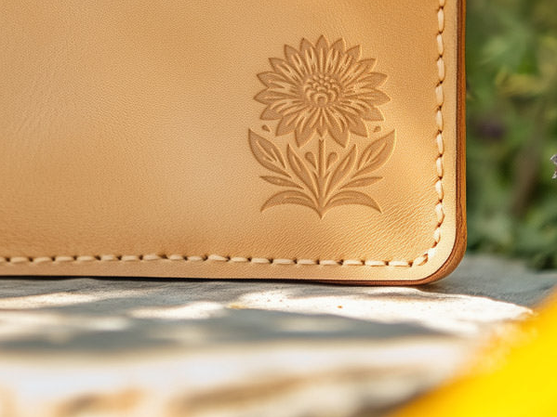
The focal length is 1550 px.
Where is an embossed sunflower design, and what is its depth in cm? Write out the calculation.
Location: (325, 116)
Edges: (322, 36), (322, 216)
Apparent span = 216 - 36 = 180 px
Actual span: about 3.5 cm
Distance from the camera = focal length * actual span / apparent span = 1550 * 3.5 / 180 = 30.1 cm
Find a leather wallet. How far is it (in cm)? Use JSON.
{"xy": [170, 50], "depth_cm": 30.1}
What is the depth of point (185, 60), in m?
0.301
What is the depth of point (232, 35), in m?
0.301
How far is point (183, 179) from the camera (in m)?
0.301
